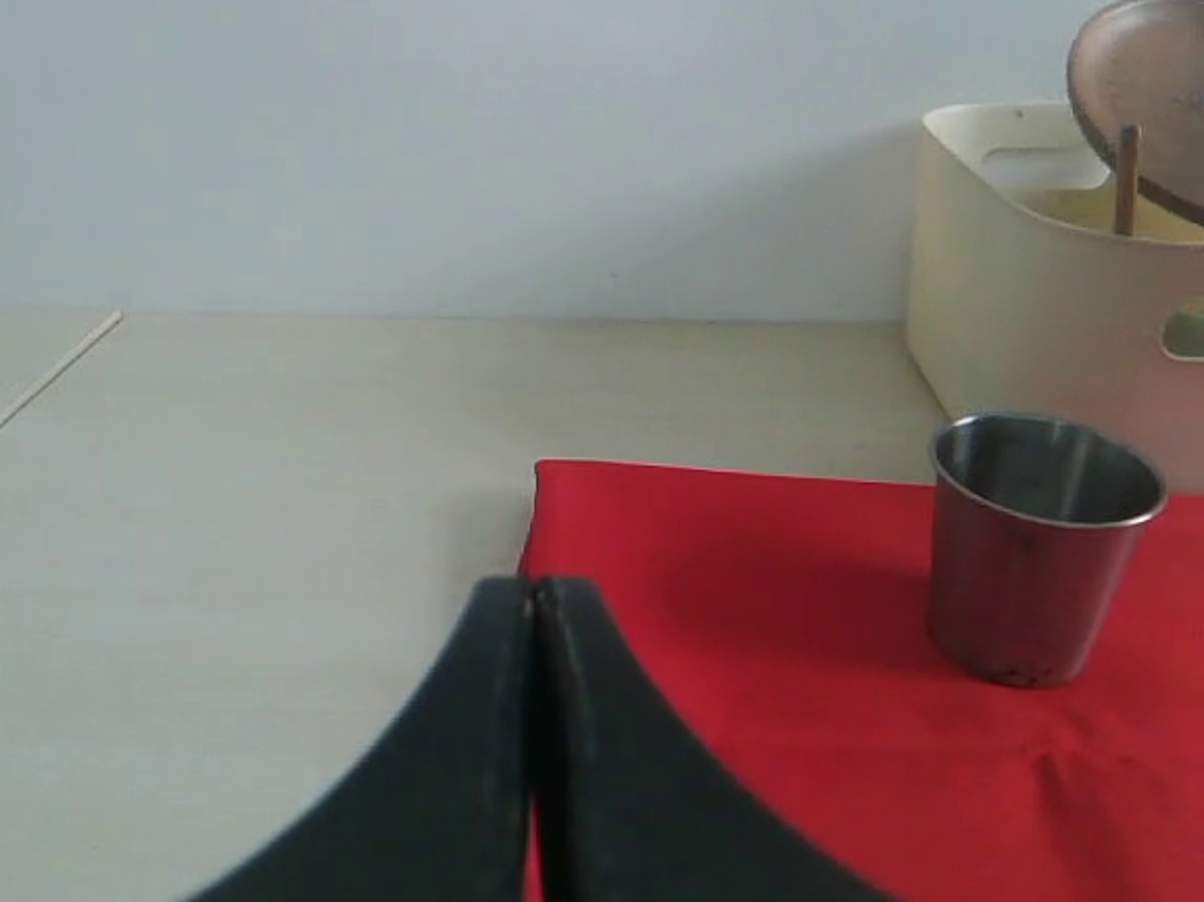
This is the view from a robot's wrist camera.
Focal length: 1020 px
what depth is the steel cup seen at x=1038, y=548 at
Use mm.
336 millimeters
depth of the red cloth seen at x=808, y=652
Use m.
0.38 meters
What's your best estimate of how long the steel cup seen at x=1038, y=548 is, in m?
0.09 meters
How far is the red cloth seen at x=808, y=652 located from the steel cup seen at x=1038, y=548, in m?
0.09 meters
